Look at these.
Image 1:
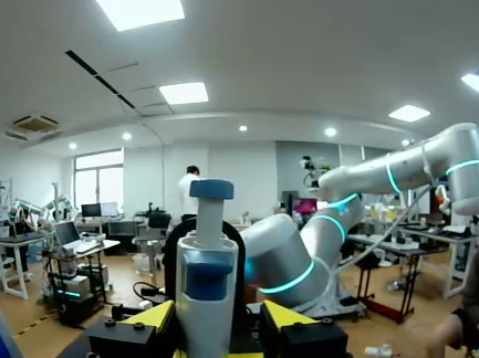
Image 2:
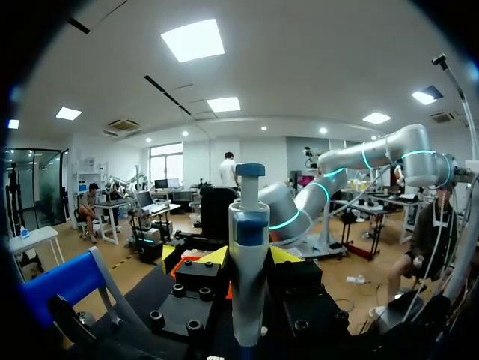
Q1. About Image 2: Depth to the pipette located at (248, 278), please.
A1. 0.10 m.

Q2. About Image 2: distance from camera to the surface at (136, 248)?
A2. 2.11 m.

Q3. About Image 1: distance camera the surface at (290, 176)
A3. 5.53 m.

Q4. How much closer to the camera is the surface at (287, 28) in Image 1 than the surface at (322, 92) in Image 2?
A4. 0.45 m.

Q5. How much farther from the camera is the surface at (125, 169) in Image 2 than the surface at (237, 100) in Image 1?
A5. 0.81 m.

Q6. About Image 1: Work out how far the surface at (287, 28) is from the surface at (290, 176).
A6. 4.03 m.

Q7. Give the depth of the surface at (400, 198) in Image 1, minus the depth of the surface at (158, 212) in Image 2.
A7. 2.35 m.

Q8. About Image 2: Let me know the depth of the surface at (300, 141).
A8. 5.26 m.

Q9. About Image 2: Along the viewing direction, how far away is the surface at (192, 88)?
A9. 2.15 m.

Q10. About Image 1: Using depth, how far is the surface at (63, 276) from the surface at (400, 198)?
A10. 5.99 m.

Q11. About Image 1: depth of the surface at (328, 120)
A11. 4.01 m.

